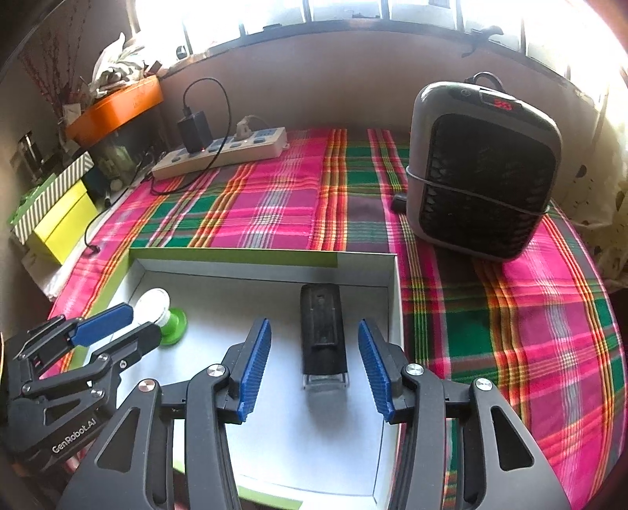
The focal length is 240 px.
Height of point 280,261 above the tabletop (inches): 1.0
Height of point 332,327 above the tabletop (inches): 0.9
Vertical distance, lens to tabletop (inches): 5.8
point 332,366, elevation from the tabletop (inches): 0.9
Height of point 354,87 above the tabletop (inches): 3.0
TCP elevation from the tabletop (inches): 1.0
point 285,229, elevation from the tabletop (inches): 0.0
